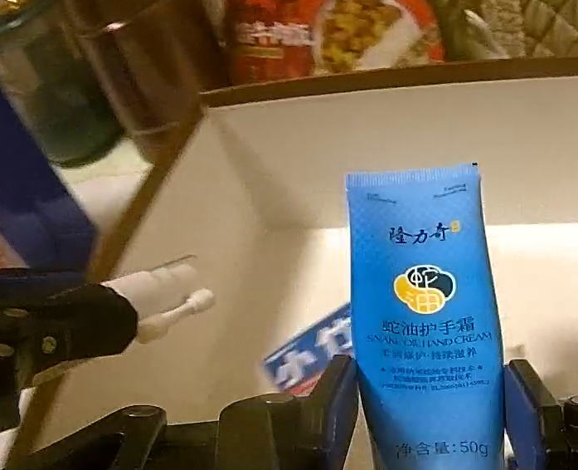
farther from viewpoint point (504, 252) vs point (119, 314): point (504, 252)
farther from viewpoint point (238, 140) vs point (138, 324): point (238, 140)
farther from viewpoint point (196, 409) vs point (472, 308): point (196, 409)
sensor-to-point (230, 227) distance (centimeters): 38
